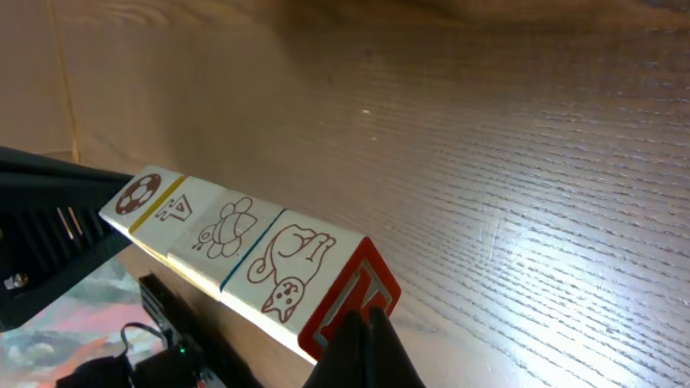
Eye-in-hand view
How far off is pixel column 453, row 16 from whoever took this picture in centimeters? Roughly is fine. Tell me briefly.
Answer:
The z-distance from the camera to pixel column 453, row 16 is 19 cm.
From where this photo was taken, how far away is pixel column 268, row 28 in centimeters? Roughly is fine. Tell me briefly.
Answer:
The distance between the lens and pixel column 268, row 28 is 29 cm.
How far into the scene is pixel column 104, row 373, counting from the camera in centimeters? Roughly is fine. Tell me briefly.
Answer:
The range from the camera to pixel column 104, row 373 is 44 cm.
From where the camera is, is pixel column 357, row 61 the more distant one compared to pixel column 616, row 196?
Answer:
yep
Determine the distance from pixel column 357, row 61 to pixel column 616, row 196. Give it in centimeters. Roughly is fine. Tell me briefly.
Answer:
Measured in 3D, the distance from pixel column 357, row 61 to pixel column 616, row 196 is 16 cm.
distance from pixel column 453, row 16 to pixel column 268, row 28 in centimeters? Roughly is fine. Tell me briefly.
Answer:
A string stretched from pixel column 453, row 16 to pixel column 268, row 28 would measure 16 cm.
